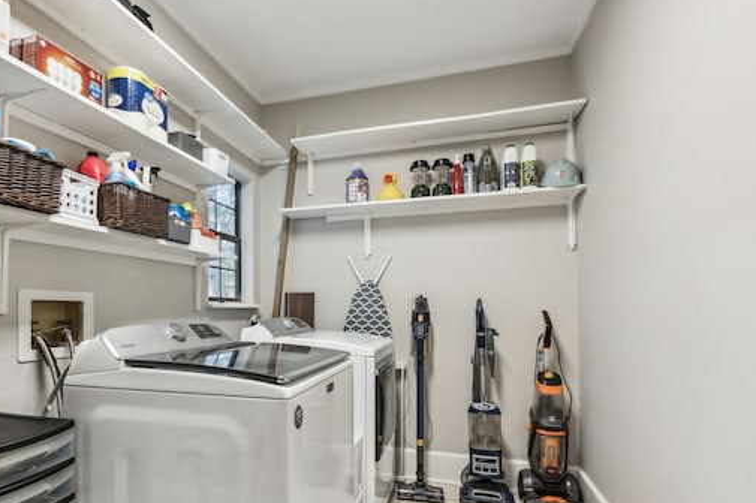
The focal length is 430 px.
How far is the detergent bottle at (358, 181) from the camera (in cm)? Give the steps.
Edge pixels: (356, 164), (355, 203)
Physical size: about 26.8 cm
Size in pixels = sqrt((356 - 355)^2 + (203 - 164)^2) = 39 px
Depth = focal length * physical size / size in pixels = 430 * 26.8 / 39 = 295.5 cm
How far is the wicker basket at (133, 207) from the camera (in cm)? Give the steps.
Edge pixels: (97, 202), (168, 218)
Physical size: about 27.5 cm
Size in pixels = sqrt((168 - 97)^2 + (218 - 202)^2) = 73 px
Depth = focal length * physical size / size in pixels = 430 * 27.5 / 73 = 162.0 cm
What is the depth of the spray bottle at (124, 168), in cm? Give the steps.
Edge pixels: (104, 180), (140, 180)
Physical size: about 13.6 cm
Size in pixels = 140 - 104 = 36 px
Depth = focal length * physical size / size in pixels = 430 * 13.6 / 36 = 162.4 cm
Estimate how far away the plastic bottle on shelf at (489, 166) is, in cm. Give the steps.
Edge pixels: (485, 147), (488, 191)
Physical size: about 29.2 cm
Size in pixels = sqrt((488 - 485)^2 + (191 - 147)^2) = 44 px
Depth = focal length * physical size / size in pixels = 430 * 29.2 / 44 = 285.4 cm
